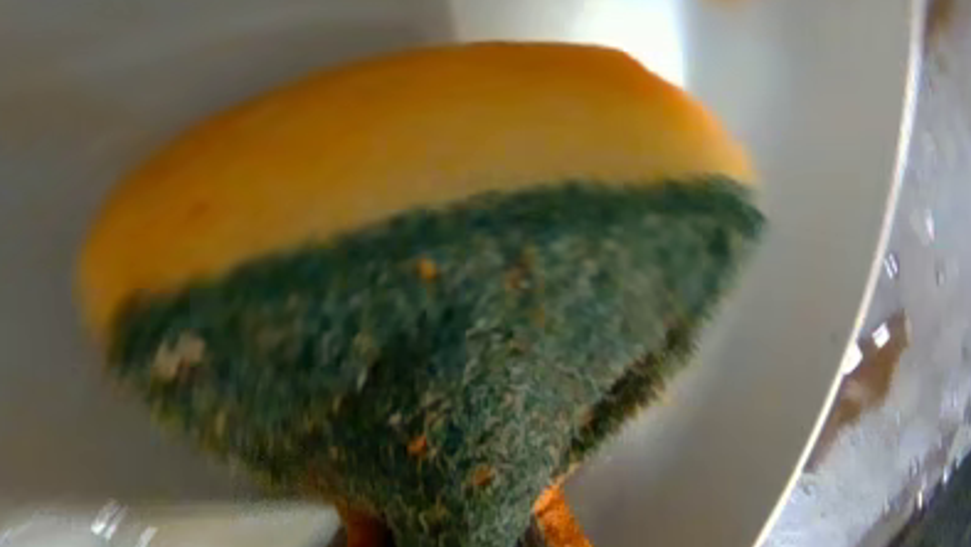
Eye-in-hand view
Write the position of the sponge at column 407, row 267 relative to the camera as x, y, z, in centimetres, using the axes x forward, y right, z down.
(6.7, -0.5, 0.1)

